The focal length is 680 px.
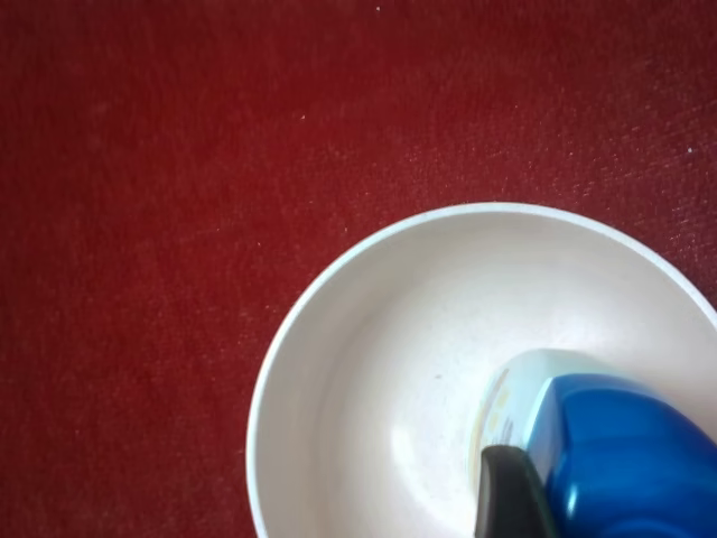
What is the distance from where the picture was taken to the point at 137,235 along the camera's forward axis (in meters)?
0.281

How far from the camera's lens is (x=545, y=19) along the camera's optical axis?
0.265 metres

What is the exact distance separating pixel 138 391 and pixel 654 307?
0.195 metres

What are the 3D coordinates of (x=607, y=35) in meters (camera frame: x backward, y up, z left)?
(-0.261, 0.091, -0.092)

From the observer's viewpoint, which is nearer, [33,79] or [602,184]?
[602,184]

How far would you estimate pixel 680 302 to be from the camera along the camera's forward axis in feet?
0.628

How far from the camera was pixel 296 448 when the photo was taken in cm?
21.4

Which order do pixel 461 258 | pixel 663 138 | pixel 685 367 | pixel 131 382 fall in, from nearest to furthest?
1. pixel 685 367
2. pixel 461 258
3. pixel 663 138
4. pixel 131 382

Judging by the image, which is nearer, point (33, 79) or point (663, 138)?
point (663, 138)

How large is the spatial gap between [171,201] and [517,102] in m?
0.144

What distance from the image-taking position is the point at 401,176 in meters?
0.268

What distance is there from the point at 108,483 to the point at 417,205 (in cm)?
16.6

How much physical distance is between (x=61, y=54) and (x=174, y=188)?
0.079m

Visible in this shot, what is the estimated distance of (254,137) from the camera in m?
0.278

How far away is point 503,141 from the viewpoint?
0.264 meters

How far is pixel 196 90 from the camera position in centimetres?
28.3

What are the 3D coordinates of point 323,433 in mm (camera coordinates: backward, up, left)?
(-228, -53, 14)

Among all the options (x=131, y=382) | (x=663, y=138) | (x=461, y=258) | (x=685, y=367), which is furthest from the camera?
(x=131, y=382)

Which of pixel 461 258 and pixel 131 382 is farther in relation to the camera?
pixel 131 382

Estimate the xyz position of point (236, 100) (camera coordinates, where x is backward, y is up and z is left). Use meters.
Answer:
(-0.280, 0.071, 0.053)

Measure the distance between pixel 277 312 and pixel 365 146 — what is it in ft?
0.246

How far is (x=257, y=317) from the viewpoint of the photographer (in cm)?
27.1

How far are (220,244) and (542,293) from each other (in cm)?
12.8
